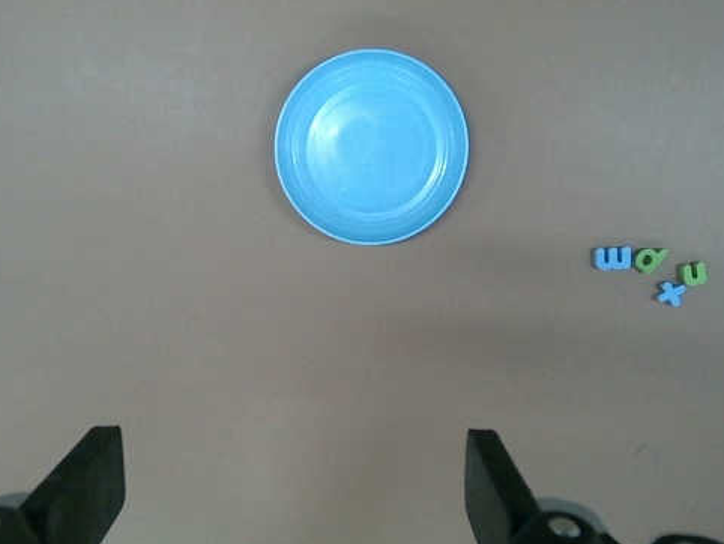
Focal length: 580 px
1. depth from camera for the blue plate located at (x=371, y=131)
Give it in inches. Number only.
24
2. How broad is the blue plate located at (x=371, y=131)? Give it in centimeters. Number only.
20
